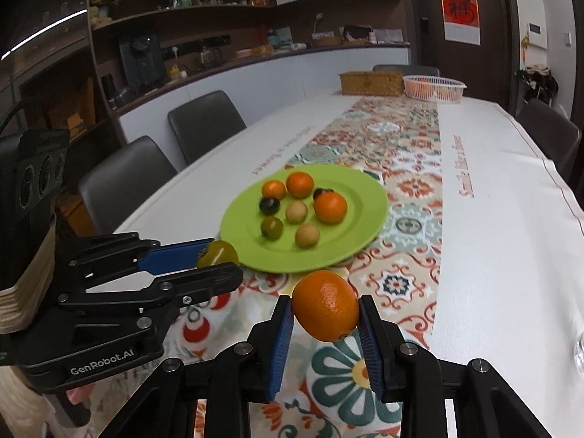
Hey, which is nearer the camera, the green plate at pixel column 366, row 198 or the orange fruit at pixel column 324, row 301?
Going with the orange fruit.
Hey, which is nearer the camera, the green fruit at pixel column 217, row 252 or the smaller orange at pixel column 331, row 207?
Going with the green fruit.
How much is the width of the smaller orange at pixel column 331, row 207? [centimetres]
roughly 3.9 cm
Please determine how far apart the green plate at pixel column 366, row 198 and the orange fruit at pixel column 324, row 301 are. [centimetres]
23.2 cm
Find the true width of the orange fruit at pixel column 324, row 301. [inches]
My estimate is 1.1 in.
